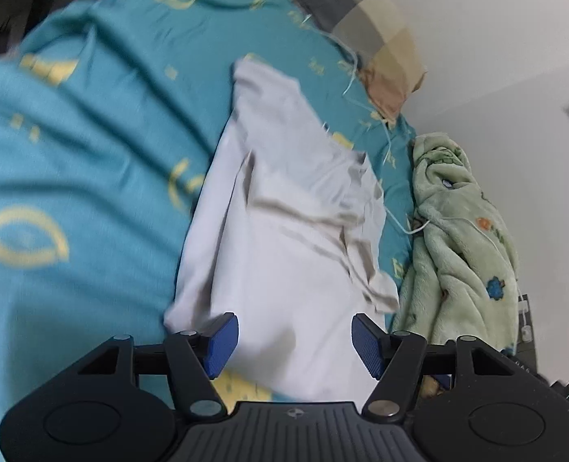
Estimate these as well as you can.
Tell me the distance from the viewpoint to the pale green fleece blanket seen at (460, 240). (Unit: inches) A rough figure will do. 22 inches.
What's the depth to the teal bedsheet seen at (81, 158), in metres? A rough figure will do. Looks like 0.18 metres.
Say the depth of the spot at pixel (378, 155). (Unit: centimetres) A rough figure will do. About 72 centimetres.
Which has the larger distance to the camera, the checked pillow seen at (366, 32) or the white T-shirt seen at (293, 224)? I think the checked pillow.
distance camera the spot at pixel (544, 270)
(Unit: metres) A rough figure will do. About 0.67 metres.
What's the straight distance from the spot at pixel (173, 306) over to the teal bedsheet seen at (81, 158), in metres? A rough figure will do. They're about 0.13 metres apart.
